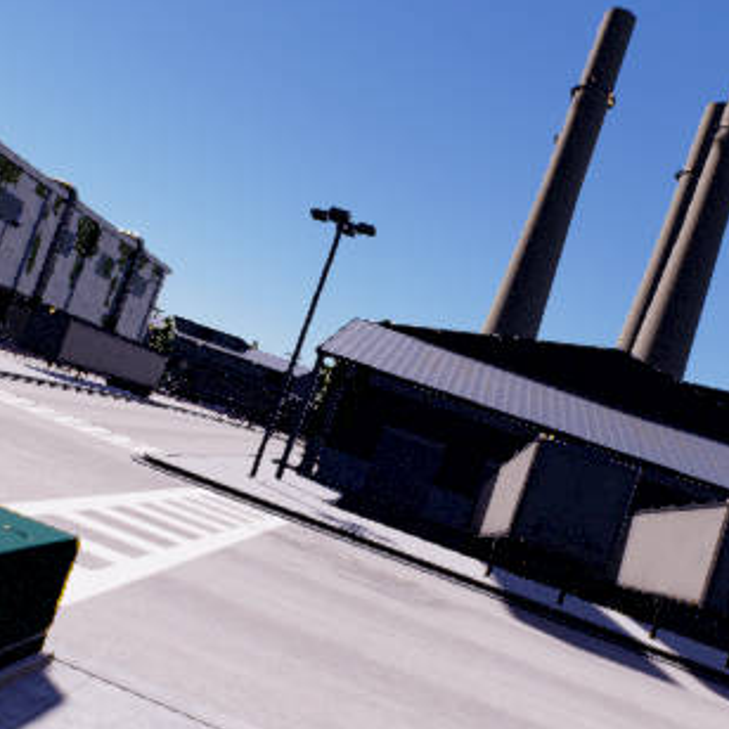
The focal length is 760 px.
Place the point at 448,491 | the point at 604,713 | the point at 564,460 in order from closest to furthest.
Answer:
the point at 604,713 < the point at 564,460 < the point at 448,491

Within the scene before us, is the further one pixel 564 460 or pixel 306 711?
pixel 564 460

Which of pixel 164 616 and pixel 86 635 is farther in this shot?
pixel 164 616

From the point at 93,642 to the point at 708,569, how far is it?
53.7ft

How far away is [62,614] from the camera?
7993 mm

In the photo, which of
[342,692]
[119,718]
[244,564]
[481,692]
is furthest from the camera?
[244,564]

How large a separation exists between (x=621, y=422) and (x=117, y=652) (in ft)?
92.6

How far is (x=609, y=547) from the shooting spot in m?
19.0

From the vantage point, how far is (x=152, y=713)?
5834mm

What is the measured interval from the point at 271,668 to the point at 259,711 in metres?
1.35

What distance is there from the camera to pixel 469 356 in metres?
35.8

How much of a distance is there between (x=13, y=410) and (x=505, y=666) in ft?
58.8

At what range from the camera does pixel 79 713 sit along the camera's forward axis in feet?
17.7

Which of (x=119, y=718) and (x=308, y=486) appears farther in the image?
(x=308, y=486)

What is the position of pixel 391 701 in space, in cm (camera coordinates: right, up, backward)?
(32, -415, -902)

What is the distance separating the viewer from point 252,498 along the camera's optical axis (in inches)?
862

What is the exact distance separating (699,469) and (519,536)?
13430mm

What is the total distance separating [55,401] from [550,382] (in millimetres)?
22091

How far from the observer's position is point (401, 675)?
10245 millimetres

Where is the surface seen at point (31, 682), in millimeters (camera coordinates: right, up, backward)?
(-2574, -2478, -5617)

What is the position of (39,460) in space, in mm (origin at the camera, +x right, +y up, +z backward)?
(-7364, -2227, -16733)

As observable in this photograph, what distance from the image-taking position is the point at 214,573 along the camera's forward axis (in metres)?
12.2

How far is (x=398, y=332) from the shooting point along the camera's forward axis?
36.2 m
